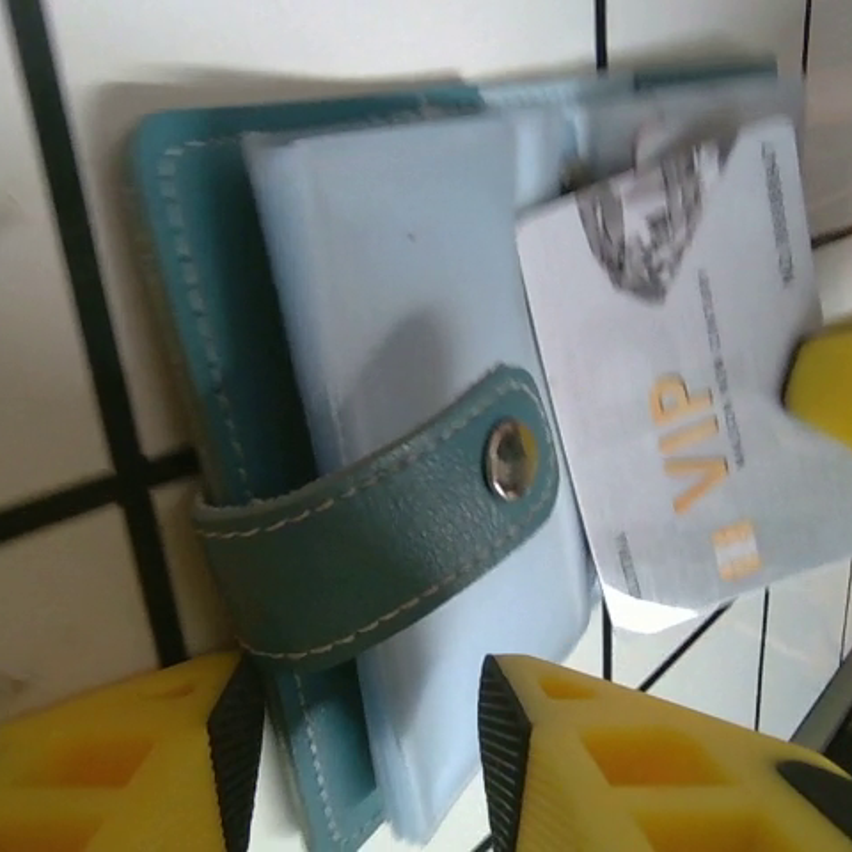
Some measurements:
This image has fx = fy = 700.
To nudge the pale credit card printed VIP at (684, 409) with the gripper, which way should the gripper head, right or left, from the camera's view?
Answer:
Right.
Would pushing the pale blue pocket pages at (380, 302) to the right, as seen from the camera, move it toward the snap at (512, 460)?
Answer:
Yes.
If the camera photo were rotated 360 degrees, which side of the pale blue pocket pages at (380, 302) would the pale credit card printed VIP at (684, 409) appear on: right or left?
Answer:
Right.
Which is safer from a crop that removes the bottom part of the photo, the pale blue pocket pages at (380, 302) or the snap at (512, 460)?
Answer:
The pale blue pocket pages.
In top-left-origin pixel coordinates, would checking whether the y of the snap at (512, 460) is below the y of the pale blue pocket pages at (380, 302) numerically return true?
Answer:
No.
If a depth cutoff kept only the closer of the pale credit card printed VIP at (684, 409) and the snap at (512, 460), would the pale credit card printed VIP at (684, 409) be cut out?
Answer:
Yes.
